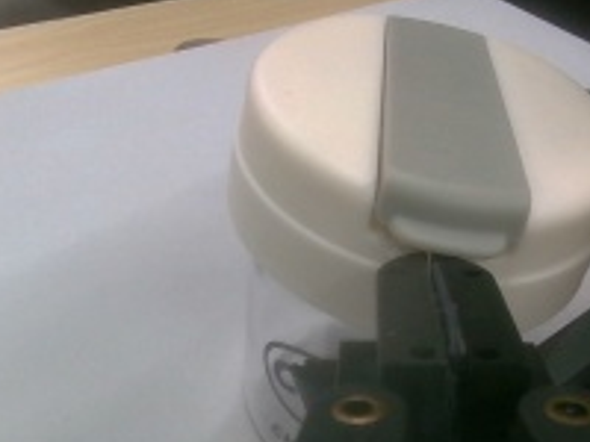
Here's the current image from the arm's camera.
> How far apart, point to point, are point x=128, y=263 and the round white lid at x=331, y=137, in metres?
0.15
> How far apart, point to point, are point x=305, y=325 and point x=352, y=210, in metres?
0.03
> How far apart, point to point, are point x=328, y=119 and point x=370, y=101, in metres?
0.01
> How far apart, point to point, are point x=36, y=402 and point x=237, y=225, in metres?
0.12
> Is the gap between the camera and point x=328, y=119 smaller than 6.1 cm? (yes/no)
no
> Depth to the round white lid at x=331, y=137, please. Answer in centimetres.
12
